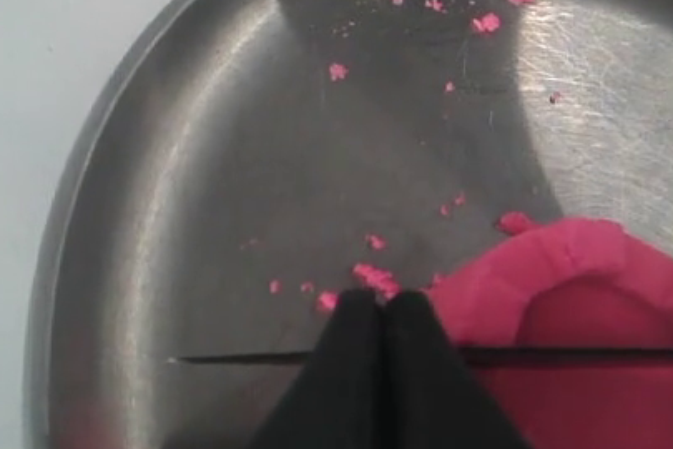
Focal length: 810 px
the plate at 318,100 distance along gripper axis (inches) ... 3.6
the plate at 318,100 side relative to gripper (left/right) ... left
